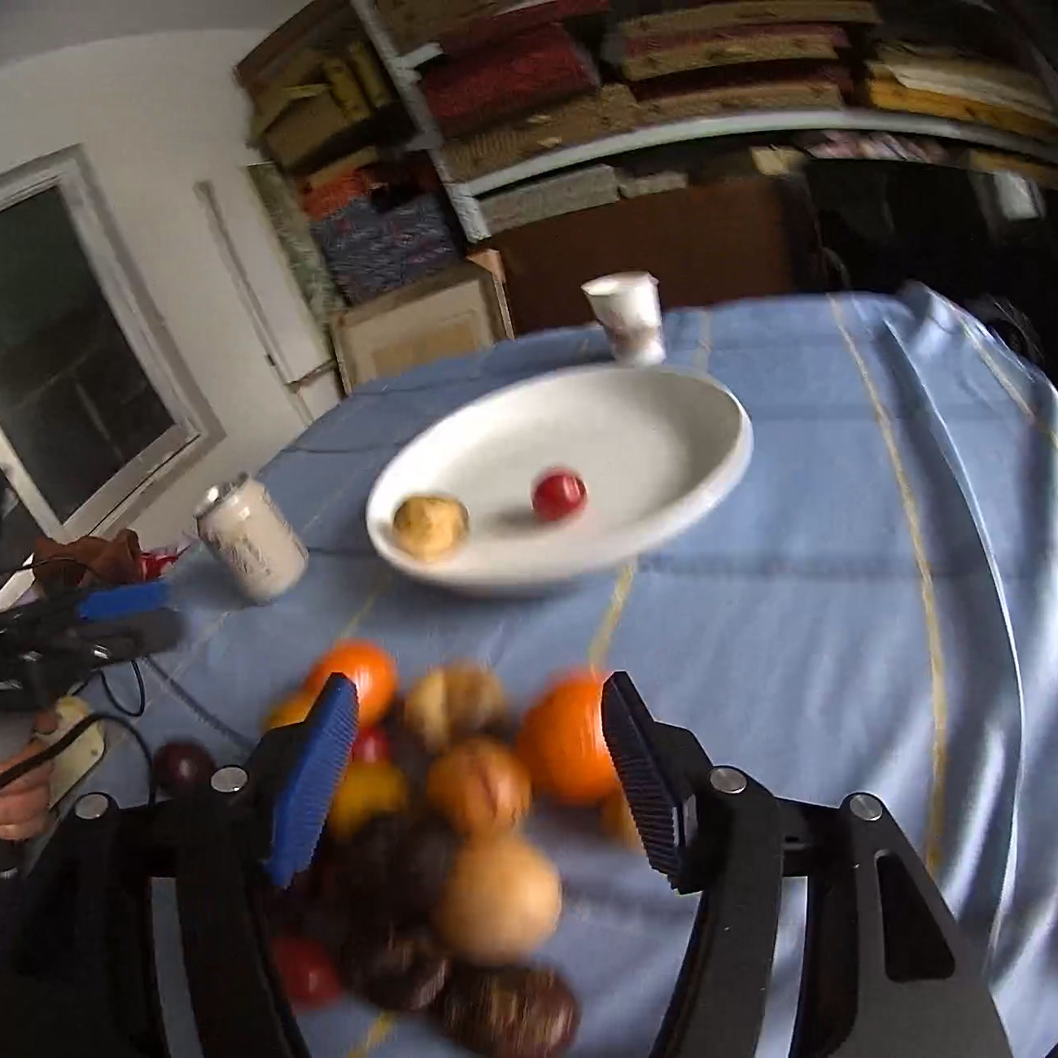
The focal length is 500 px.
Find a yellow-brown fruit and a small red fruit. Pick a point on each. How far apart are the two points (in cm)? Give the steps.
Yellow-brown fruit: pixel (430, 526), depth ≈ 28.4 cm
Small red fruit: pixel (558, 495), depth ≈ 27.9 cm
Difference across the image ≈ 7.4 cm
Depth difference = 28.4 - 27.9 = 0.5 cm
Total distance = √(difference across the image² + depth difference²) = √(7.4² + 0.5²) = 7.4 cm
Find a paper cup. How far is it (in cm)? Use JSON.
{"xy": [626, 318], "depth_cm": 43.8}
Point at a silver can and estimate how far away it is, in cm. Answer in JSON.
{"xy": [251, 550], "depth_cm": 34.3}
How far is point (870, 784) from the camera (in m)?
0.12
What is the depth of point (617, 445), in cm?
34.7
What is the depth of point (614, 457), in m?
0.34
